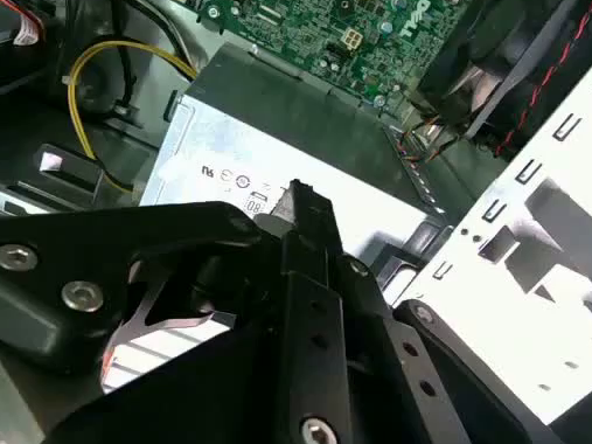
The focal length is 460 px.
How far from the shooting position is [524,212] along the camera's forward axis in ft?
1.32

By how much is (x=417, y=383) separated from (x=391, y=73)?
28.8cm

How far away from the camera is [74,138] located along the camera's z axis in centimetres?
31.6

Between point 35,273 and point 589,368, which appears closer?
point 35,273

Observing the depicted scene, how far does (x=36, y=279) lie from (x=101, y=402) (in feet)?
0.08

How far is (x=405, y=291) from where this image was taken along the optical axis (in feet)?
0.78

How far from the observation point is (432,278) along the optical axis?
0.767ft

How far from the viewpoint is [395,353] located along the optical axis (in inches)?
3.62

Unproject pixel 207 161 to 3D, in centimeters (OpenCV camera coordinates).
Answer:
(-4.2, -2.8, 21.6)

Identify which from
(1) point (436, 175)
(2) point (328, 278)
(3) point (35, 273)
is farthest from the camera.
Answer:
(1) point (436, 175)

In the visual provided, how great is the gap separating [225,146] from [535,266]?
0.31 meters

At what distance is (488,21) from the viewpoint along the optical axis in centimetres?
24.1

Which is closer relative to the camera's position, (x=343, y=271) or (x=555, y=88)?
(x=343, y=271)

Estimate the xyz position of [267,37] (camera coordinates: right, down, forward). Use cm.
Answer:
(-2.0, -12.7, 32.4)

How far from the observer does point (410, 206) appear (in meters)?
0.23

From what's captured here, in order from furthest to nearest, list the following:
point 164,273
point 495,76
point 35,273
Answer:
1. point 495,76
2. point 164,273
3. point 35,273

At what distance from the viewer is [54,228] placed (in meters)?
0.08

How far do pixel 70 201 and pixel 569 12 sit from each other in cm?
23.2

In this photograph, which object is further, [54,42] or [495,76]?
[54,42]

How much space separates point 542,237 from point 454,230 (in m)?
0.24

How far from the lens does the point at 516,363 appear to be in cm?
50.0

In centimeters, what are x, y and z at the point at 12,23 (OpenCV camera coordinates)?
(-17.1, -11.9, 27.1)

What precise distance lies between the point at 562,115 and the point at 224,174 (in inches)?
5.69
